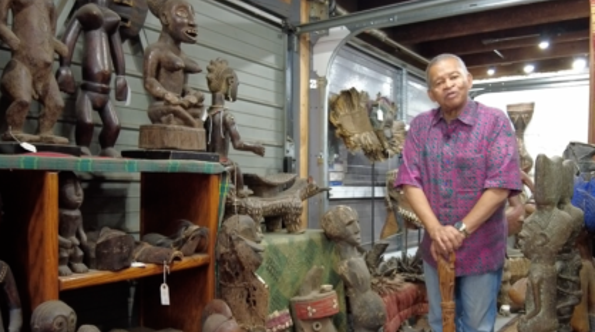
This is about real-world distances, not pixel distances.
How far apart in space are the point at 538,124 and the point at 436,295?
19.5 feet

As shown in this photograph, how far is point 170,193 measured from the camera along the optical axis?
110 inches

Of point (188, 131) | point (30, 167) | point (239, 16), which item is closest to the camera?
point (30, 167)

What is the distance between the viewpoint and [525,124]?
22.0ft

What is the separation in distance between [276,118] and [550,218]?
313 cm

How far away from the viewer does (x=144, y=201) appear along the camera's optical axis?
116 inches

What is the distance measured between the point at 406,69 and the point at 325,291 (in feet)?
14.1

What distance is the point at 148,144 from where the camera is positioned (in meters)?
2.51

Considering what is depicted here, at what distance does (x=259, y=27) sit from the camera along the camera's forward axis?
14.1ft

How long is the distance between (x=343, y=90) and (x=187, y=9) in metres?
2.38

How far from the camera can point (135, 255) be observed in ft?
7.70

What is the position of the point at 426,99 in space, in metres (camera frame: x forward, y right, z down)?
(7.52, 1.84, -0.95)

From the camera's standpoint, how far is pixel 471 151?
7.34ft

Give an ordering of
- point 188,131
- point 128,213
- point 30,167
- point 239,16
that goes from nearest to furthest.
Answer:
point 30,167
point 188,131
point 128,213
point 239,16

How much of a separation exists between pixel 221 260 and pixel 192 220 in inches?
12.0

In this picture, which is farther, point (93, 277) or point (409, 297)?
point (409, 297)

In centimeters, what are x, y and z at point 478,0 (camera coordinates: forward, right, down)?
(352, 121, -110)

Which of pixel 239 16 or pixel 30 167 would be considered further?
pixel 239 16

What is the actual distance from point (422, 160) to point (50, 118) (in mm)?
1603

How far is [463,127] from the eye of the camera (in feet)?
7.45

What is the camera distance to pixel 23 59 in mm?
2265

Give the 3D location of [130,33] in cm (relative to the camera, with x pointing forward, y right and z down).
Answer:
(308, -91, -73)

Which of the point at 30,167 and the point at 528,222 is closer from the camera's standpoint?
the point at 528,222
